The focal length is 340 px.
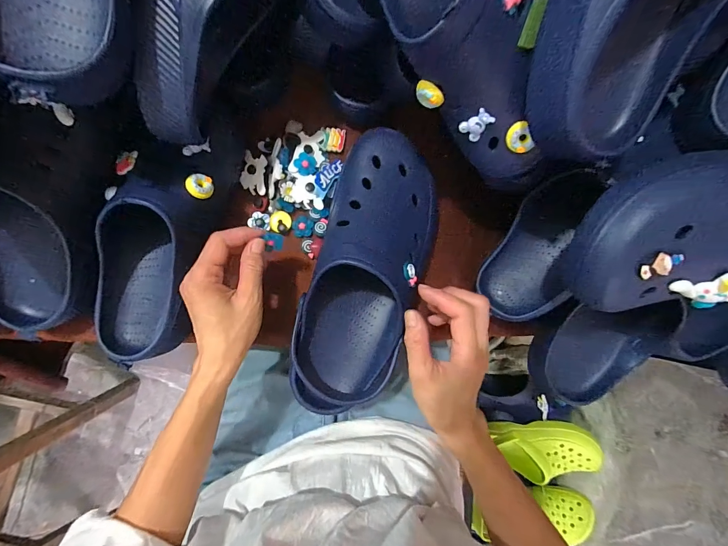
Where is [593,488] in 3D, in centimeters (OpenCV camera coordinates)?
(57.9, 54.3, 87.0)

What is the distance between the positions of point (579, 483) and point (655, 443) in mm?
478

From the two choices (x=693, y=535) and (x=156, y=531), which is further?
(x=693, y=535)

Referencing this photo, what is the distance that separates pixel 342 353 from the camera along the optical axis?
38.1 centimetres

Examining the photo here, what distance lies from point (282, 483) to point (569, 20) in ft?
1.578

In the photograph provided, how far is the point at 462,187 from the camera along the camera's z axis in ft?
1.427

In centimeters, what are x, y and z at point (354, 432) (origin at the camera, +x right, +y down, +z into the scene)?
(-1.3, 20.5, 44.4)

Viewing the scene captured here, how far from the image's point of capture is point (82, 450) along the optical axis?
1037 mm

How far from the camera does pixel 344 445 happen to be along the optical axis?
430 mm

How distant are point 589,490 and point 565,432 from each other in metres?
0.218

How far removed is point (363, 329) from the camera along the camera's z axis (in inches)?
15.23

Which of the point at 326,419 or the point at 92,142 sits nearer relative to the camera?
the point at 92,142

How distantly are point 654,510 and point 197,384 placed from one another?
4.917ft

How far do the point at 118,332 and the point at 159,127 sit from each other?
0.697 feet

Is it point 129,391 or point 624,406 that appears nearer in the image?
point 129,391

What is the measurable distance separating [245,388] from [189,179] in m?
0.287

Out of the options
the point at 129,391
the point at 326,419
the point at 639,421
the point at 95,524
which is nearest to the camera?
the point at 95,524

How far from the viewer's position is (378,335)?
1.265 feet

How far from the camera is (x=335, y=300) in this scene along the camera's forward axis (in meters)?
0.387

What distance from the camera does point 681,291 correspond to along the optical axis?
26.0cm

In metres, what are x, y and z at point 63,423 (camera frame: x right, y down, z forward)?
(-0.672, 0.336, 0.770)

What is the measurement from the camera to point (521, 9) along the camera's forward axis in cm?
23.4

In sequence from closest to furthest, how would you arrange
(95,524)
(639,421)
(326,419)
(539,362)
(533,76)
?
1. (533,76)
2. (95,524)
3. (539,362)
4. (326,419)
5. (639,421)
